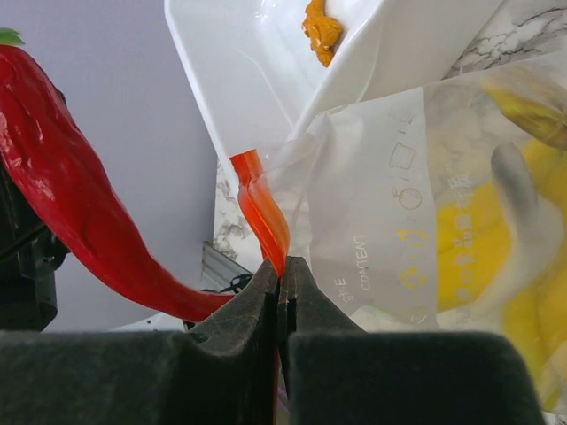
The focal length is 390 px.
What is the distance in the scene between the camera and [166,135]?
2.509 ft

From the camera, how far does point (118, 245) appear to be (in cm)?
14.4

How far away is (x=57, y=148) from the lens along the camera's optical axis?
127mm

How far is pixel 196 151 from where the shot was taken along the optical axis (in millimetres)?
805

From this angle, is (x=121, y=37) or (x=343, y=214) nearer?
(x=343, y=214)

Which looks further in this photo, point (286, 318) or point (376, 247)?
point (376, 247)

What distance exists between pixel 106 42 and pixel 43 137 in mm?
656

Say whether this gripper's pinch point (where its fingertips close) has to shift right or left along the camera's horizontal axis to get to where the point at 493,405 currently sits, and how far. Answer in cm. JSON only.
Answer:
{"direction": "right", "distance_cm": 1.6}

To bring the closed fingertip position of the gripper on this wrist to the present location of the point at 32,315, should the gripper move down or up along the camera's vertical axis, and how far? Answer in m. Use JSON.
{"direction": "down", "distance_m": 0.060}

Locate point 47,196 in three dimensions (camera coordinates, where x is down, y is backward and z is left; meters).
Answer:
(-0.005, -0.128, 0.077)

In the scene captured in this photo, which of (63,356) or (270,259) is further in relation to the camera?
(270,259)

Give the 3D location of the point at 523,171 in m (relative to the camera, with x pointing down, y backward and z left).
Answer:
(-0.025, -0.222, -0.144)

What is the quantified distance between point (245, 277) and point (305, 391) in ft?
2.182

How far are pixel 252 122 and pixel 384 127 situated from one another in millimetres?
307

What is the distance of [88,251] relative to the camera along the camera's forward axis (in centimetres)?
13.9

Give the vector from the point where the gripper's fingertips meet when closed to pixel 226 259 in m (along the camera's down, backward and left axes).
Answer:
(0.074, -0.617, 0.113)

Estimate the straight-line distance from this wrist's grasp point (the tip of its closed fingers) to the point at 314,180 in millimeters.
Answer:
45

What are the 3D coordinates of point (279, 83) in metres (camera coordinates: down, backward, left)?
(-0.185, -0.554, 0.005)

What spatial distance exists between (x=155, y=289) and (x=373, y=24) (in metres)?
0.202

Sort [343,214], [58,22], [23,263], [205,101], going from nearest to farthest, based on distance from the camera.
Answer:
[343,214] → [23,263] → [205,101] → [58,22]

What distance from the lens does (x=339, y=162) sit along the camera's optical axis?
18.1cm

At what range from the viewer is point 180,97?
2.507 feet

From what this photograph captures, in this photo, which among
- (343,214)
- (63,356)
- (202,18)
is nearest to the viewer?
(63,356)

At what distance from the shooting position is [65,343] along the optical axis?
3.4 cm

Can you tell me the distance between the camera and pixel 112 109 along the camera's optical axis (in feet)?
2.307

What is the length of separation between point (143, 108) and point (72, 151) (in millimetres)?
655

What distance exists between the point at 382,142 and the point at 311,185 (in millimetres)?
46
